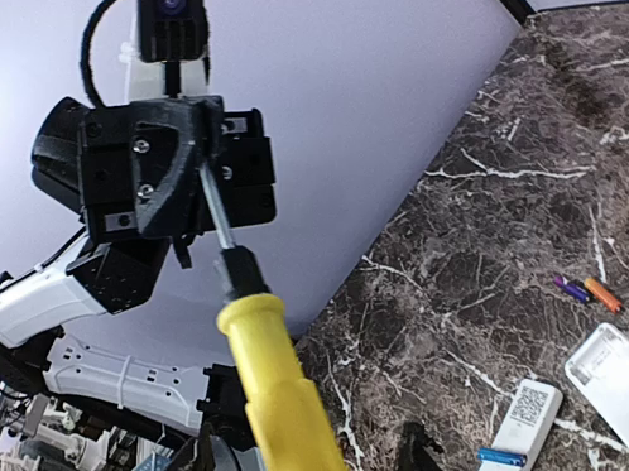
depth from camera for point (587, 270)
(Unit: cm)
Roughly 33.5 cm.
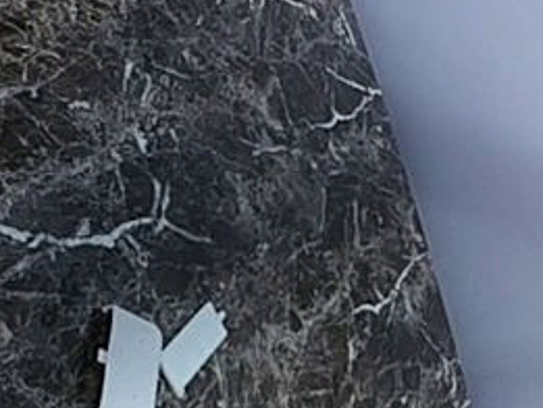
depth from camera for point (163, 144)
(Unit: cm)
Roughly 42.1 cm.
